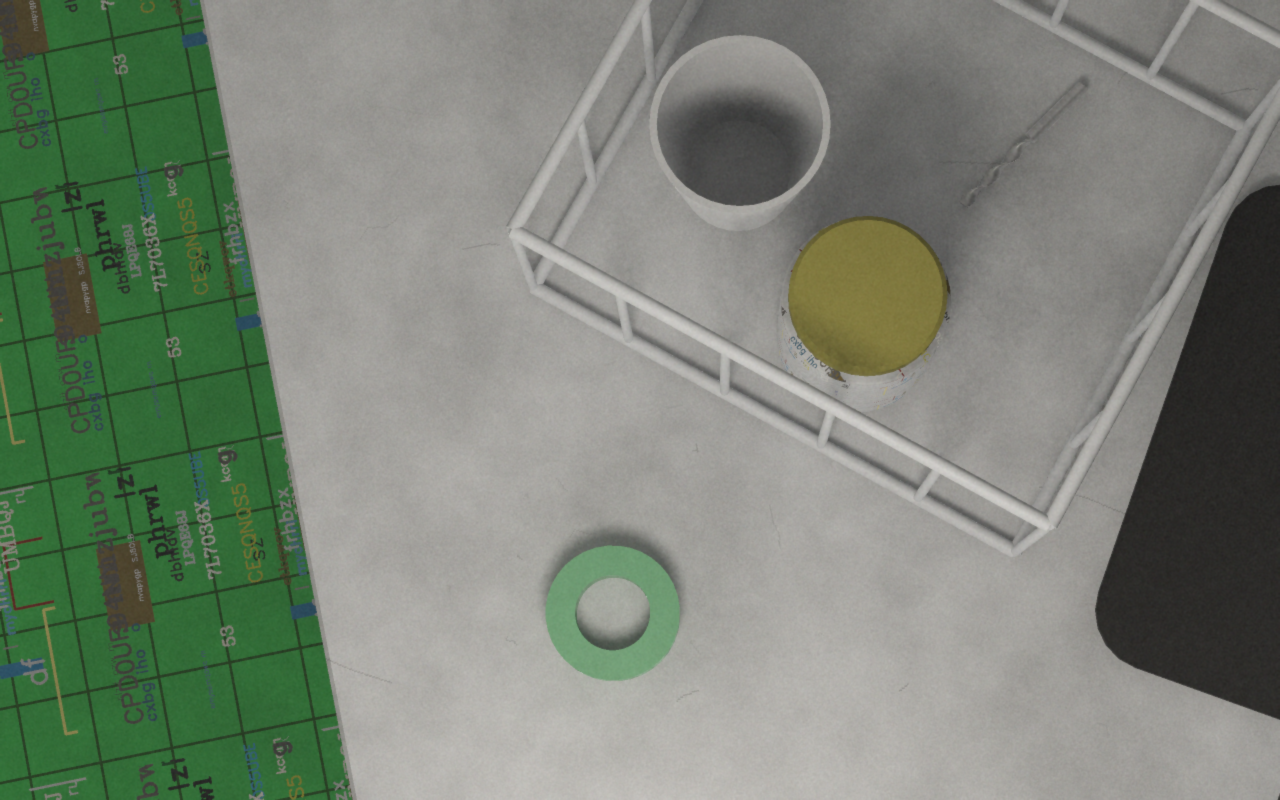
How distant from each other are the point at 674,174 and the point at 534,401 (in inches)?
5.74

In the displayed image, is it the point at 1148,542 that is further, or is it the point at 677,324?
the point at 1148,542

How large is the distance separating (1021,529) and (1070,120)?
18.1 centimetres

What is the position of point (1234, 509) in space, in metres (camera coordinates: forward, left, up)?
(1.393, -0.254, -0.047)

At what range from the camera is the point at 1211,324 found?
1.403m

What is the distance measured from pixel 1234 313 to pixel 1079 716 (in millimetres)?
185

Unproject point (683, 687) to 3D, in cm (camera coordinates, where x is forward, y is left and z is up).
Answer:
(140.0, -1.9, -12.3)

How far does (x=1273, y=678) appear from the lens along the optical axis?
1.385 metres

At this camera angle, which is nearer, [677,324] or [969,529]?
[677,324]

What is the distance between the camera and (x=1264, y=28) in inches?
50.08

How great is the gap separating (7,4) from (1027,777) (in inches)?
49.71

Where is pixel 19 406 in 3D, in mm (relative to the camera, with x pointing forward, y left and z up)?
(2356, 448, -5)

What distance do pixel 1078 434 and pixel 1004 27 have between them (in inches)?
7.48

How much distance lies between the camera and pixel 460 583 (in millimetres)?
1408

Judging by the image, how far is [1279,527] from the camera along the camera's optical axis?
1.392 meters

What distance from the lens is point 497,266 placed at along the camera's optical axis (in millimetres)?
1423

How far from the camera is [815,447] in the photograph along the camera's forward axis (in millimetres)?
1405

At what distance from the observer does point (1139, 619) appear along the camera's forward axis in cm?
138.9

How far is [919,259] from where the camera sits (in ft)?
4.247

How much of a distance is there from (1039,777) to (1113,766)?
1.26 inches
